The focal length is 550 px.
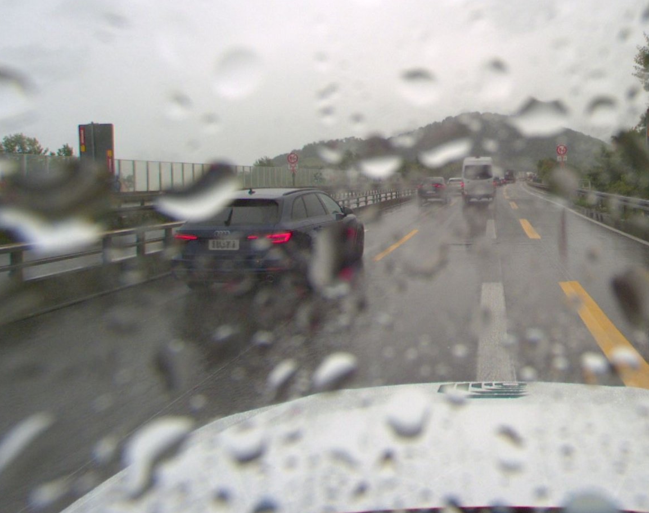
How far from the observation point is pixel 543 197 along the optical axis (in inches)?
1390

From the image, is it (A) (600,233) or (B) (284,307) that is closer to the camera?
(B) (284,307)

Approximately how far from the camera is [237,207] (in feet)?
22.9

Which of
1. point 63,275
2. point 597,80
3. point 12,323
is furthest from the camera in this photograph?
point 597,80

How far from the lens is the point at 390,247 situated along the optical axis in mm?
12288

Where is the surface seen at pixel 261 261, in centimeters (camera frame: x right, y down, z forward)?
(-65, 3, 693)

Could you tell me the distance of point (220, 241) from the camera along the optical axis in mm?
6973

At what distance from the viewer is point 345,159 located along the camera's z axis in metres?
38.2

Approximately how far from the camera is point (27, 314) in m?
7.67

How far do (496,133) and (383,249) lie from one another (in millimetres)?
26937

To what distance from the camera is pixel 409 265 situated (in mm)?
9857

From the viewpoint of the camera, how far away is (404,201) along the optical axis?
3337 centimetres

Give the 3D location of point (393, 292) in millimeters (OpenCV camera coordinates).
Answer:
(972, 482, 7591)

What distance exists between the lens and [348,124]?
37701 mm

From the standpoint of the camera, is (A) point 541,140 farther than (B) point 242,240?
Yes

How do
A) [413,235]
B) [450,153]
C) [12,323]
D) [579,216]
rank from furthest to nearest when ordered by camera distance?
[579,216] > [450,153] > [413,235] > [12,323]

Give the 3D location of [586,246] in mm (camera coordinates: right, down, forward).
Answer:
(17678, -393, 34328)

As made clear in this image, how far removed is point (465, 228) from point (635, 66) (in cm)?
1206

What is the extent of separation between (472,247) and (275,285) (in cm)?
2347

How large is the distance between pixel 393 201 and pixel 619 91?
683 inches

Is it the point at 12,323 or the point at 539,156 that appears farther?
the point at 539,156

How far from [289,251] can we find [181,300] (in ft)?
4.22

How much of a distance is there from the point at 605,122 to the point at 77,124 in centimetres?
2939
